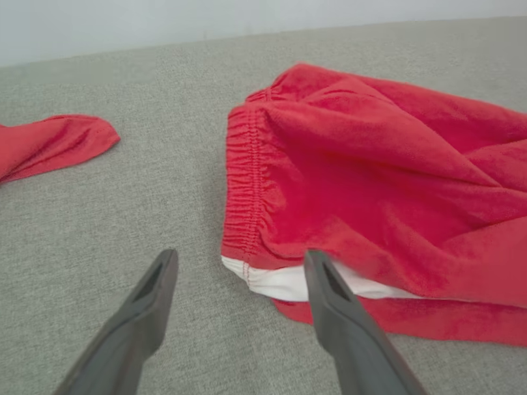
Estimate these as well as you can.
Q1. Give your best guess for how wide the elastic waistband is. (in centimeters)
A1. 1.6

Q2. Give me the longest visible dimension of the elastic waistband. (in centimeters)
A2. 7.3

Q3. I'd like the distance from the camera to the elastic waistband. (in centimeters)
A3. 14.9

